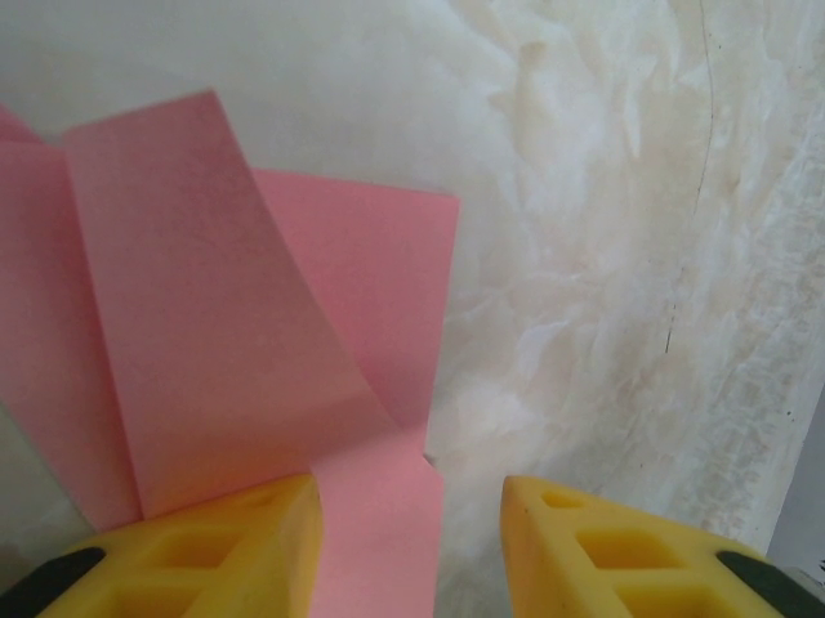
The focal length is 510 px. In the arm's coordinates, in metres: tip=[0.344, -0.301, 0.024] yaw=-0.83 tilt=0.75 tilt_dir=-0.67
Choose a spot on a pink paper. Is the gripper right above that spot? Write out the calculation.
Pink paper: at (56, 383)
Going straight down, the gripper lands at: (368, 468)
Error right in the image ≈ -0.046 m
Error up in the image ≈ 0.035 m
Image right, in the arm's axes = (cos(yaw), sin(yaw)) = (cos(-0.83), sin(-0.83)) = (0.675, -0.738)
Image up, in the arm's axes = (-sin(yaw), cos(yaw)) = (0.738, 0.675)
Move = error right × image right + error up × image up = -0.046 × (0.675, -0.738) + 0.035 × (0.738, 0.675) = (-0.005, 0.058) m
New position = tip + move = (0.344, -0.301) + (-0.005, 0.058) = (0.339, -0.243) m
Length of the move = √((-0.005)² + 0.058²) = 0.058 m
Lined up (within 0.02 m)? 0.058 ≥ 0.02, so no
